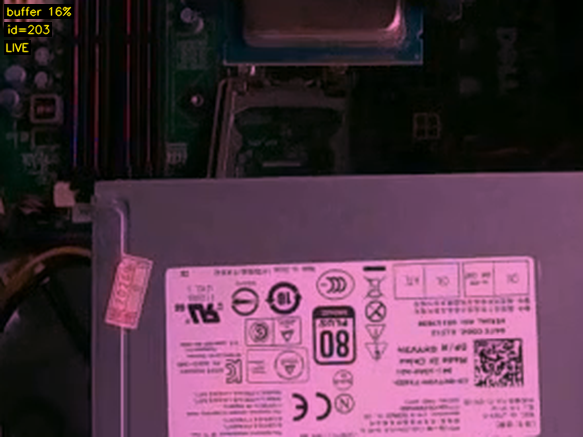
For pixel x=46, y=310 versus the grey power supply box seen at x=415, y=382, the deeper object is pixel x=46, y=310.
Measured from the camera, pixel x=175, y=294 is 7 inches away.
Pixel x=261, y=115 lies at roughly 13 inches from the camera.
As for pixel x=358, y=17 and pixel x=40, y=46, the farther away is pixel x=40, y=46.
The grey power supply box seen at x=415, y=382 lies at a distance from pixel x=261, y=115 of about 7 inches.
